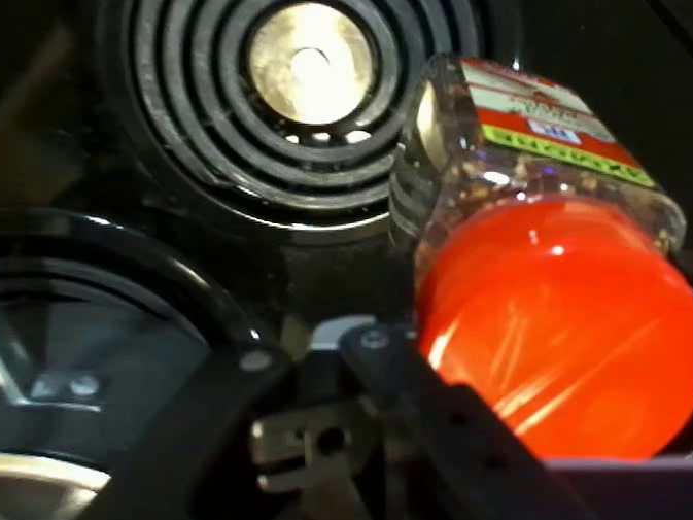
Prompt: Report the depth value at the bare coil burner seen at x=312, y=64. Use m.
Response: Approximately 0.327 m.

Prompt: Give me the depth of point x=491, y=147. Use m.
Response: Approximately 0.168 m.

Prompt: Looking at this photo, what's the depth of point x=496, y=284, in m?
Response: Approximately 0.131 m.

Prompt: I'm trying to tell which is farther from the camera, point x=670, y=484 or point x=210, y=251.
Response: Point x=210, y=251.

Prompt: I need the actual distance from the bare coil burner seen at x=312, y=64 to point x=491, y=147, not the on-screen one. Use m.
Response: Approximately 0.177 m.

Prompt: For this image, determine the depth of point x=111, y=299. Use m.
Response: Approximately 0.377 m.

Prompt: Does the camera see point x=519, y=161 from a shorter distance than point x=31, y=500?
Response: Yes.

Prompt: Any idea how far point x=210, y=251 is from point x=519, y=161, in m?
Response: Approximately 0.242 m.

